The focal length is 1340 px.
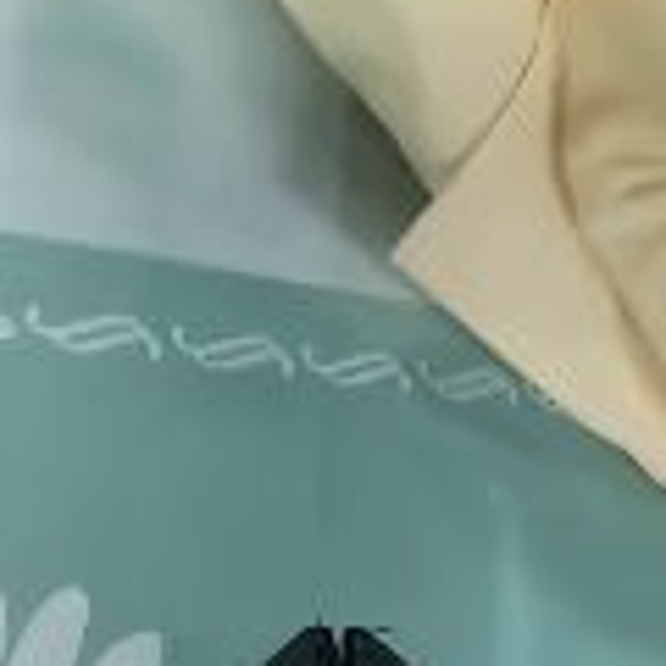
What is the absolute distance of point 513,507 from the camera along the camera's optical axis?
36.3 cm

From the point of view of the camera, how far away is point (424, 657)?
1.132 feet

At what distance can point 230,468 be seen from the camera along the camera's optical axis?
32.0 centimetres

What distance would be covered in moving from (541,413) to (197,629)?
11.7 cm

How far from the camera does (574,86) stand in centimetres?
36.1

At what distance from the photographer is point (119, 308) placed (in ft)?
1.01

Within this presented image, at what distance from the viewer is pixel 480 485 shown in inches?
14.07

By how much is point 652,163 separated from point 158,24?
0.442 ft

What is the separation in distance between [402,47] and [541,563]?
0.14m

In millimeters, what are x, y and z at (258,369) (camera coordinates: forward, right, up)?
(326, -18, -9)

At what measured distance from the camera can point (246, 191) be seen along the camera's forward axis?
0.33m

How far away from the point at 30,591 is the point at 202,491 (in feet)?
0.15

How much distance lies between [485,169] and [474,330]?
0.04 metres

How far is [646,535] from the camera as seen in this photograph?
387 mm

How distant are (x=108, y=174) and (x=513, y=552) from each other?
0.15 metres

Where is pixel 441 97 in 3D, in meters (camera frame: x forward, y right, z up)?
(0.343, 0.027, 0.059)

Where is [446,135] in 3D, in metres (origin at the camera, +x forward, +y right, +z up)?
(0.344, 0.029, 0.050)

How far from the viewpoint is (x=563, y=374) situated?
36.7 centimetres
